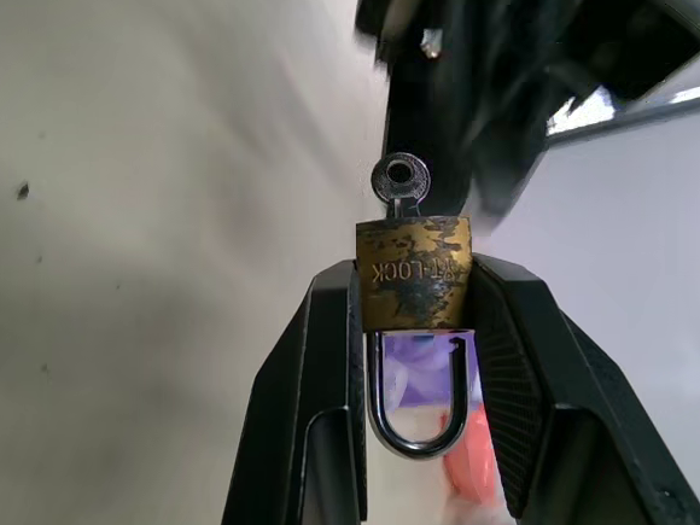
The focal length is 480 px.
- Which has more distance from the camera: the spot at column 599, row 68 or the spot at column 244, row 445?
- The spot at column 599, row 68
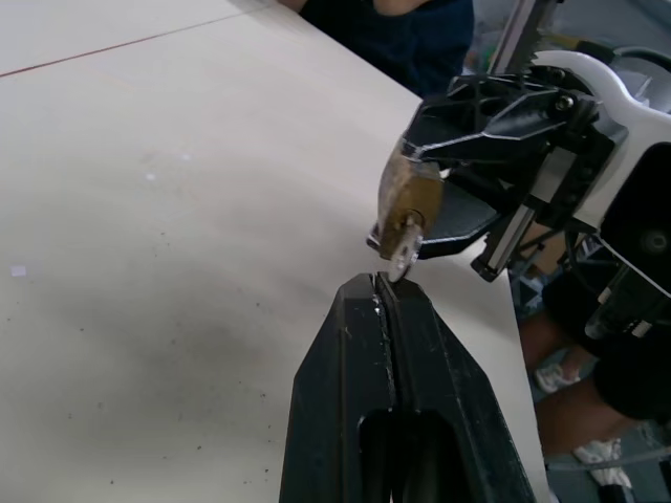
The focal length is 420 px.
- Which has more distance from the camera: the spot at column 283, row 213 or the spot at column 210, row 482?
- The spot at column 283, row 213
